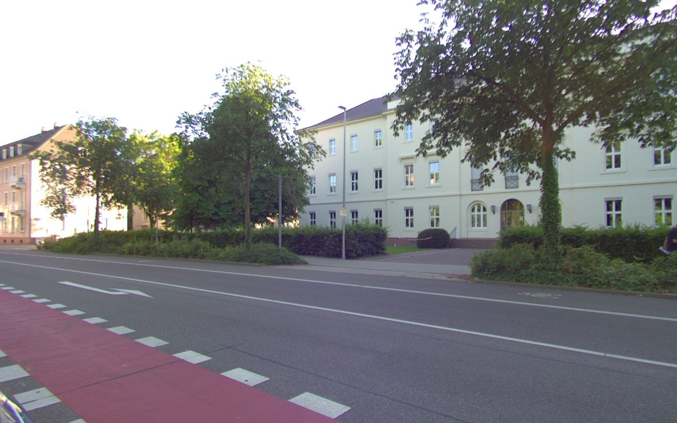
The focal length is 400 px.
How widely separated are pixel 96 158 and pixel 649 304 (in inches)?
1331

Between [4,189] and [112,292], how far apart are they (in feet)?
204

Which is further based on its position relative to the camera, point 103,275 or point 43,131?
point 43,131

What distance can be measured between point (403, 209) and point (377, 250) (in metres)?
14.3

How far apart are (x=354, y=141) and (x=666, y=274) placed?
34.5 m

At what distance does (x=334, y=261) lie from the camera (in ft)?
71.0

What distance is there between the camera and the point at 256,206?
33151mm

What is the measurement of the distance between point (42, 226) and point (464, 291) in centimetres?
5835

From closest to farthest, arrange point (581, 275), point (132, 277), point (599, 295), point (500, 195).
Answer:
1. point (599, 295)
2. point (581, 275)
3. point (132, 277)
4. point (500, 195)

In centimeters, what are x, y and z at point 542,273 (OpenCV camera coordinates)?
(586, 173, 1144)

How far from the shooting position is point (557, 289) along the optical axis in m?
10.7

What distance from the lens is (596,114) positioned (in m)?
10.5

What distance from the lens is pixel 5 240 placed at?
54088 millimetres

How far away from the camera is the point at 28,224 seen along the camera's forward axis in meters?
50.2

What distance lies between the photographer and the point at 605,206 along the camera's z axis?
27771 mm

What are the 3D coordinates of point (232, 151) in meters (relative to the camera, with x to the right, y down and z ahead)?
(-4.91, -2.71, 18.26)

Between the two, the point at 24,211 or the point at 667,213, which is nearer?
the point at 667,213

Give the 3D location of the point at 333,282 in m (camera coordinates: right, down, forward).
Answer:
(-0.14, 2.07, 11.88)

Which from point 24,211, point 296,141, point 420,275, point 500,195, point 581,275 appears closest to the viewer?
point 581,275

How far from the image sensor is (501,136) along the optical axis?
37.9ft

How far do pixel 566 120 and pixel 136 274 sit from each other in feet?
52.7

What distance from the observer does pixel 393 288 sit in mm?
10648
